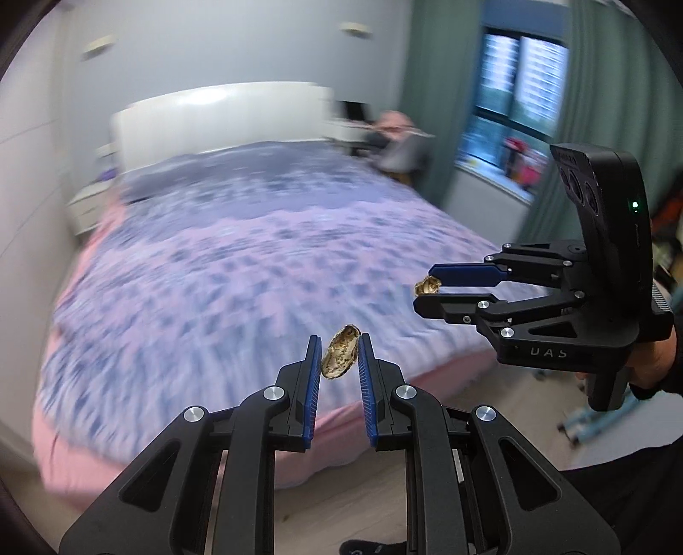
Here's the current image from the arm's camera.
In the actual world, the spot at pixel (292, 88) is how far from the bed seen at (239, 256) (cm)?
163.1 cm
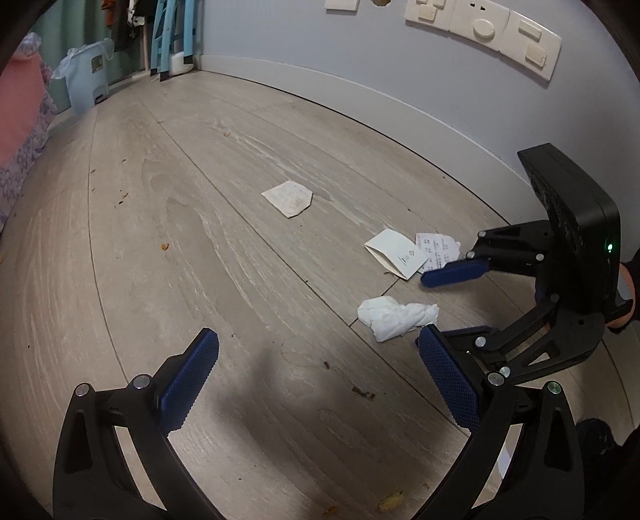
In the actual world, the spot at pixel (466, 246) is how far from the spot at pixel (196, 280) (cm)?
29.6 cm
